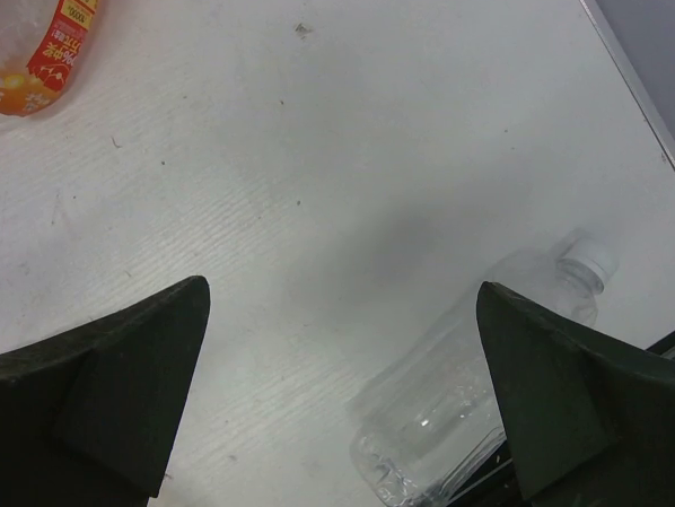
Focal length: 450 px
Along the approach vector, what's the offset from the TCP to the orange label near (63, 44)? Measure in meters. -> 0.169 meters.
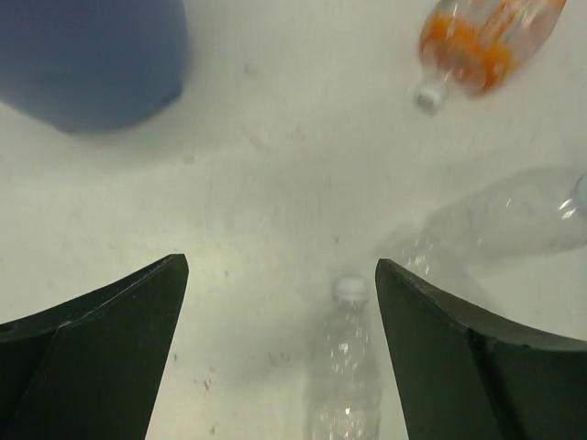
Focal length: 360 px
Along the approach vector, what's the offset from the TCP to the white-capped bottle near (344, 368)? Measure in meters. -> 0.039 meters.
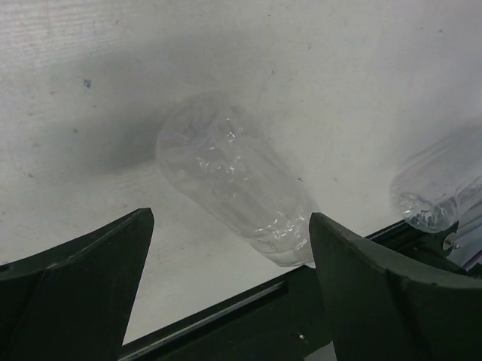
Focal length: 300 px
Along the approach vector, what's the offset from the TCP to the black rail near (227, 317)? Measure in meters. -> 0.006 meters.
